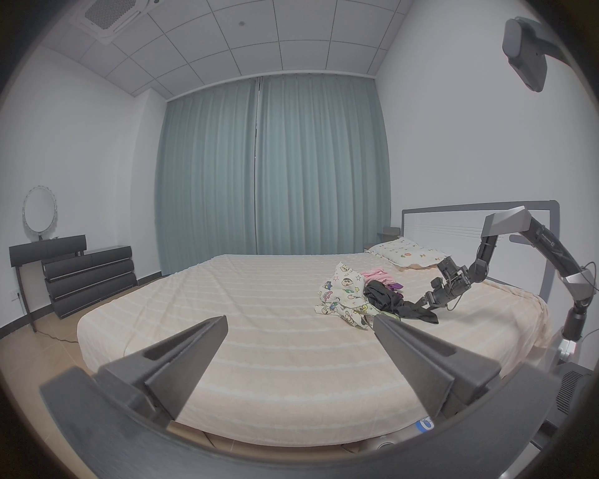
point column 278, row 227 vs point column 292, row 272 nearer: Point column 292, row 272
distant one of point column 329, row 178, point column 314, row 292: Point column 329, row 178
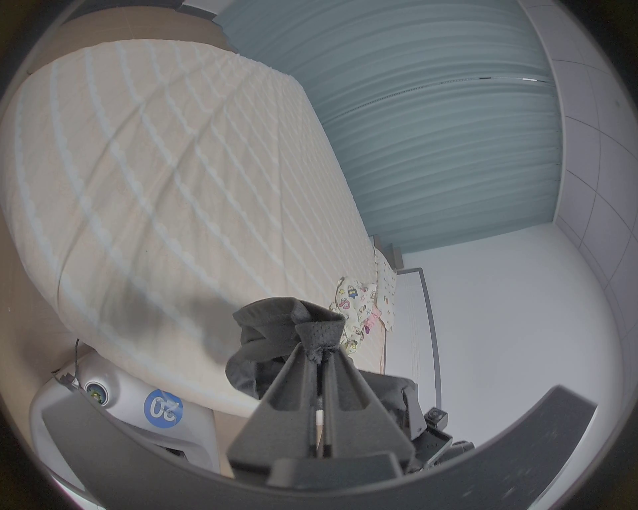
point column 408, row 214 vs point column 317, row 259 nearer: Point column 317, row 259
distant one of point column 281, row 196, point column 170, row 169: Point column 281, row 196
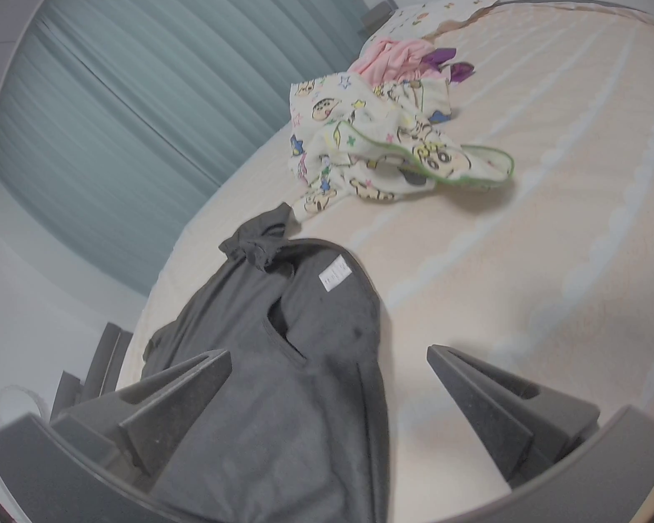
point column 406, row 433 vs point column 333, row 169 nearer: Point column 406, row 433
distant one of point column 173, row 92, point column 268, row 325: Point column 173, row 92
